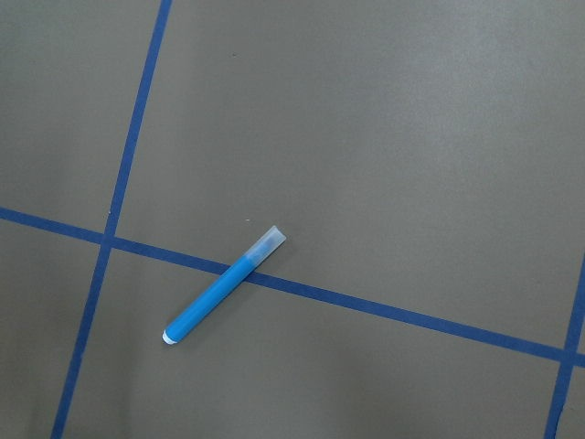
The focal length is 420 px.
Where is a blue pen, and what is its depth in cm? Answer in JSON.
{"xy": [272, 238], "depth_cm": 35.0}
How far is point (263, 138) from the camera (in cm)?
36.6
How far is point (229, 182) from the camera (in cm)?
36.7
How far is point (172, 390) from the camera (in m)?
0.36
